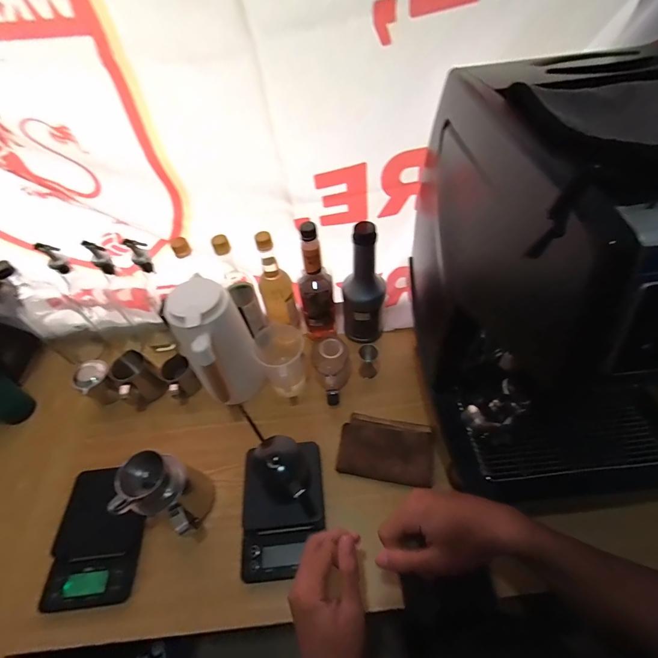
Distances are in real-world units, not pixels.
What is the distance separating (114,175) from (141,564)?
1.893ft

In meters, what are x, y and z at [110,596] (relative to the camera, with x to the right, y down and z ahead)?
(-0.317, 0.387, 0.496)

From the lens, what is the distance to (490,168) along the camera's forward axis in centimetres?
30.0

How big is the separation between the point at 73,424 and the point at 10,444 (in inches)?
5.07

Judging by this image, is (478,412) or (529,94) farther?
(478,412)

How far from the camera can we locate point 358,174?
530 millimetres

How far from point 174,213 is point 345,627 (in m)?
0.58

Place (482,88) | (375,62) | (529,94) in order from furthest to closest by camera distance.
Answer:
1. (375,62)
2. (482,88)
3. (529,94)

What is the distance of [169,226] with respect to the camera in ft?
1.91

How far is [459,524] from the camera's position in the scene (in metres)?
0.33

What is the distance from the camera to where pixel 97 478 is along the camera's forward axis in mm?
590

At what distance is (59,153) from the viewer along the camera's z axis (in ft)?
1.49

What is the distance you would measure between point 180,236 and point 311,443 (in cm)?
42.6

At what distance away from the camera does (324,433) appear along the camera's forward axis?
0.65 m

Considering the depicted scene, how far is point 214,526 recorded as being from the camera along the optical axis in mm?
553

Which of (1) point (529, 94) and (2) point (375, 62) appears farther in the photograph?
(2) point (375, 62)

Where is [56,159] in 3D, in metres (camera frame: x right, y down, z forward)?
(-0.369, -0.230, 0.464)

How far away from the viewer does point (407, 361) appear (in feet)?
2.33

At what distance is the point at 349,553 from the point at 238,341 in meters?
0.38

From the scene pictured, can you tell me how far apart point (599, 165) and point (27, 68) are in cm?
57.3

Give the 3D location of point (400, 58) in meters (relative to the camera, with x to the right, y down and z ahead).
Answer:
(0.088, -0.335, 0.424)

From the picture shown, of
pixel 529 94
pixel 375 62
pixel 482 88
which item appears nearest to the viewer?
pixel 529 94

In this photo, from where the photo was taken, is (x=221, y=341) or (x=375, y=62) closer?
(x=375, y=62)
